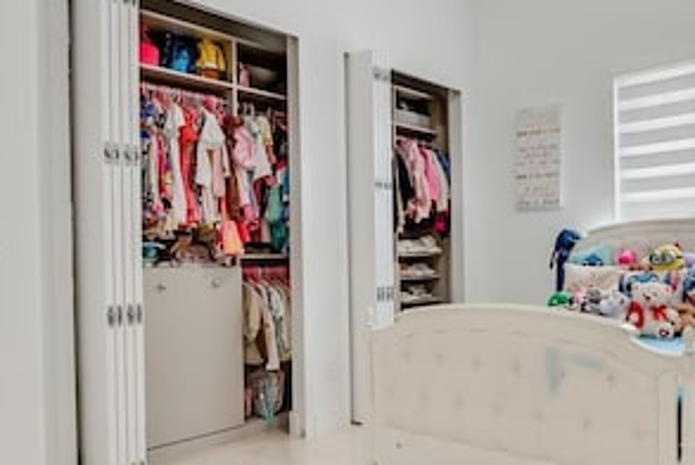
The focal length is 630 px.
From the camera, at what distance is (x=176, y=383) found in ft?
10.7

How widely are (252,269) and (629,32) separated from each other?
8.79ft

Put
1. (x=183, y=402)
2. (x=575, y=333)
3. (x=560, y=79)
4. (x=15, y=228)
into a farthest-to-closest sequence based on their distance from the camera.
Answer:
(x=560, y=79), (x=183, y=402), (x=15, y=228), (x=575, y=333)

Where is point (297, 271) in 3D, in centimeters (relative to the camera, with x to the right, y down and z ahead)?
(-24, 22, 347)

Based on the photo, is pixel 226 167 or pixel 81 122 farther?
pixel 226 167

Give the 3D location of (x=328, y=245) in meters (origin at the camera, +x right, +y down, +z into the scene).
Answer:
(-0.08, 0.08, 3.63)

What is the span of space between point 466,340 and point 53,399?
5.40ft

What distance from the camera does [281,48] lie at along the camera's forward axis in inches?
145

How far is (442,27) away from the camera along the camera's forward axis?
171 inches

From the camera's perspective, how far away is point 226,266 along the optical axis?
3.48 m

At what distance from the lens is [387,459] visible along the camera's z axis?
2449mm

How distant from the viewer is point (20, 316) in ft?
7.61

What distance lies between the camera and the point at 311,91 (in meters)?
3.58

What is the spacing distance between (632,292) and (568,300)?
397 mm

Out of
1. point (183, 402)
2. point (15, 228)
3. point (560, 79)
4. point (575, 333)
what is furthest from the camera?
point (560, 79)

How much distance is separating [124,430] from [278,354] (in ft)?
3.48

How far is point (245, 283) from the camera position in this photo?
3.63 m

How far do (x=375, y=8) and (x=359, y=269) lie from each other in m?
1.61

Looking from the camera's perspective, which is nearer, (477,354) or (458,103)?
(477,354)

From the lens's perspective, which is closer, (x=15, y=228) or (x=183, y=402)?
(x=15, y=228)

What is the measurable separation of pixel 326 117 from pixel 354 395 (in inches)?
63.6

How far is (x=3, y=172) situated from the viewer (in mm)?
2294

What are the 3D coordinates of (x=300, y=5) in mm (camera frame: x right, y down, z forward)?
(-222, -1222, 3553)
